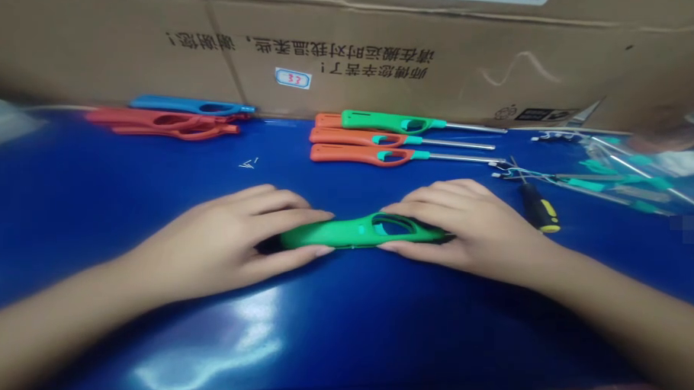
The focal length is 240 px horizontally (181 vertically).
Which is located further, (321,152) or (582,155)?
(582,155)

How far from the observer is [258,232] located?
6.58 inches

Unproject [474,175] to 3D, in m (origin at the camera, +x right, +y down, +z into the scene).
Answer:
(0.171, -0.035, 0.328)

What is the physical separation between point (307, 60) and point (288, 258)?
0.935 feet

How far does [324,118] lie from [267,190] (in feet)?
0.672

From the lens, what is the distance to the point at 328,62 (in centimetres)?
28.3

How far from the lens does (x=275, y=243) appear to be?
22.1 centimetres

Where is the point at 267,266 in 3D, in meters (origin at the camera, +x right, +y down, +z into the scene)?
(-0.058, 0.069, 0.180)

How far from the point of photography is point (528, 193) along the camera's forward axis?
30.3cm

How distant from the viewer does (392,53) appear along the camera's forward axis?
0.897ft

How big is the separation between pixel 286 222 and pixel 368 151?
0.187 meters

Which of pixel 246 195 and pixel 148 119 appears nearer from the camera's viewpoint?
pixel 246 195

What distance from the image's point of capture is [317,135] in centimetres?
32.6

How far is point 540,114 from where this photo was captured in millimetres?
382

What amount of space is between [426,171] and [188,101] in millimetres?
333

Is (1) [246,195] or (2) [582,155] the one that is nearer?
(1) [246,195]

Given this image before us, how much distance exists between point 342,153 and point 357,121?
0.232 feet

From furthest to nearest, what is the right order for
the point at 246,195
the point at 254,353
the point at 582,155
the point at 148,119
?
1. the point at 582,155
2. the point at 148,119
3. the point at 254,353
4. the point at 246,195

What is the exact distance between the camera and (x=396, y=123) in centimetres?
34.6

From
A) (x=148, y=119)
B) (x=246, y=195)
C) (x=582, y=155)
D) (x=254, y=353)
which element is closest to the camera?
(x=246, y=195)

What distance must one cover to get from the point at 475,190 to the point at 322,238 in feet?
0.499

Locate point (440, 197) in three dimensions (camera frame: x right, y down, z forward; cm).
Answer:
(7.9, 0.3, 20.7)

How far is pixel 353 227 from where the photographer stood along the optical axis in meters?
0.223
